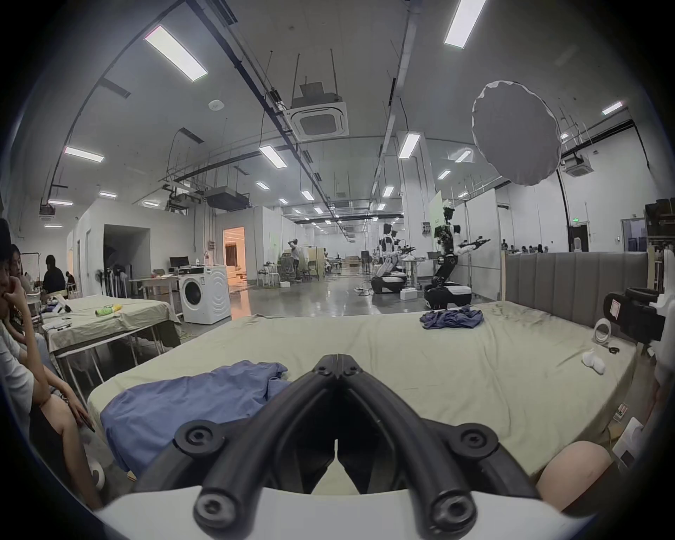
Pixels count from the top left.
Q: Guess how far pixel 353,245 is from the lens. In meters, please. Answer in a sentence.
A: I'd say 8.5 metres.
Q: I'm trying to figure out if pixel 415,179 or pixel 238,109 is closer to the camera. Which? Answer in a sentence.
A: The nearer one is pixel 238,109.
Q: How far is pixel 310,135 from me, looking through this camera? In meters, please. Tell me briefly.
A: Roughly 3.3 metres.
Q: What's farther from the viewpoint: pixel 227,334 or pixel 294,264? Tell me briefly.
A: pixel 294,264
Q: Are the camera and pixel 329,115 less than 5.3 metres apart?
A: yes
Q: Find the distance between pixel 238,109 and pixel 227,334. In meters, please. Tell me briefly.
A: Best guess: 6.2 metres.
